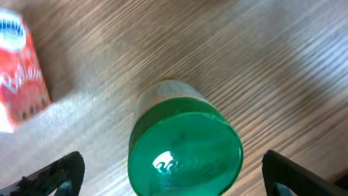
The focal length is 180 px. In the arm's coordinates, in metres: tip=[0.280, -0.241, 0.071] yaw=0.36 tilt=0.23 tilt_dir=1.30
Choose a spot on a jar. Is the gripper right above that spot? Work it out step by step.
Jar: at (185, 152)
Going straight down, the gripper lands at: (172, 160)
Offset right in the image ~ 0.007 m
Offset up in the image ~ 0.006 m
Image right, in the arm's axes = (cos(yaw), sin(yaw)) = (cos(0.36), sin(0.36)) = (0.936, 0.352)
Image up, in the arm's axes = (-sin(yaw), cos(yaw)) = (-0.352, 0.936)
Move = offset right * image right + offset up * image up = 0.007 * (0.936, 0.352) + 0.006 * (-0.352, 0.936) = (0.004, 0.008) m
New position = tip + move = (0.280, -0.241) + (0.004, 0.008) = (0.284, -0.233) m
Length of the move = sqrt(0.004**2 + 0.008**2) = 0.009 m
Lined up (within 0.02 m)? 0.009 < 0.02, so yes
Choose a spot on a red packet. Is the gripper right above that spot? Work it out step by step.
Red packet: at (19, 71)
Going straight down, the gripper lands at: (172, 160)
Offset right in the image ~ -0.097 m
Offset up in the image ~ 0.043 m
Image right, in the arm's axes = (cos(yaw), sin(yaw)) = (cos(0.36), sin(0.36)) = (0.936, 0.352)
Image up, in the arm's axes = (-sin(yaw), cos(yaw)) = (-0.352, 0.936)
Move = offset right * image right + offset up * image up = -0.097 * (0.936, 0.352) + 0.043 * (-0.352, 0.936) = (-0.106, 0.006) m
New position = tip + move = (0.280, -0.241) + (-0.106, 0.006) = (0.174, -0.235) m
Length of the move = sqrt((-0.106)**2 + 0.006**2) = 0.106 m
Lined up (within 0.02 m)? 0.106 >= 0.02, so no
